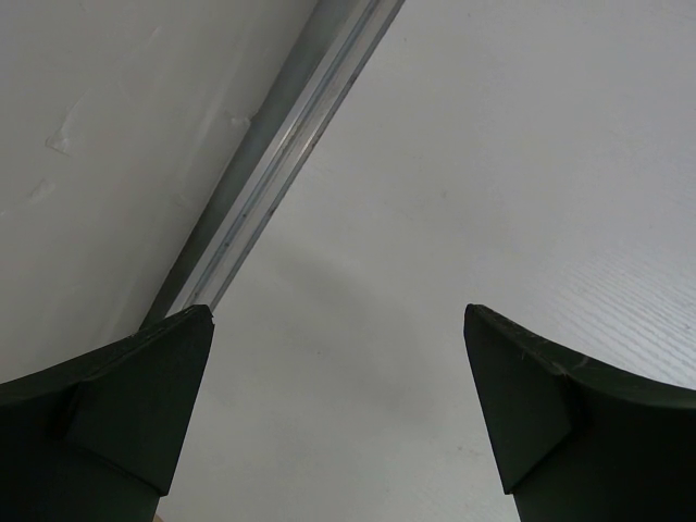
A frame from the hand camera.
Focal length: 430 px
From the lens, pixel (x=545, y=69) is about 280 millimeters away.
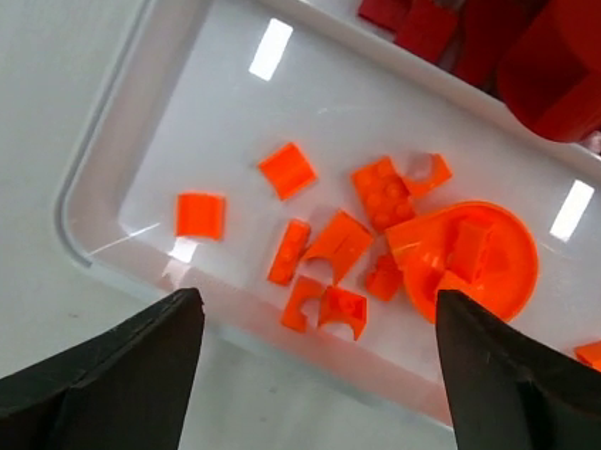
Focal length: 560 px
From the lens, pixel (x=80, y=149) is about 173 millimeters away.
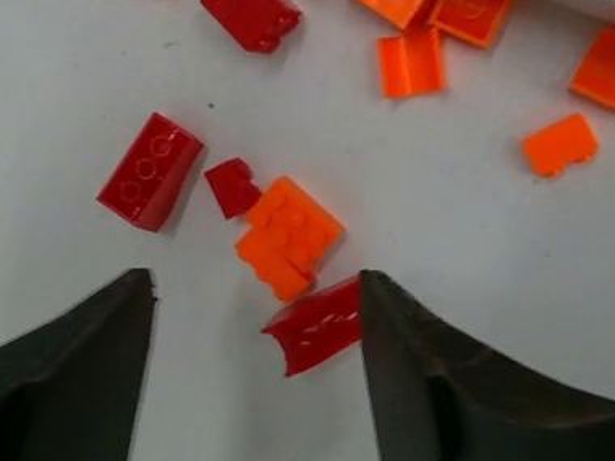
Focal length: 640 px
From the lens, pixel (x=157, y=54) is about 189 millimeters away.
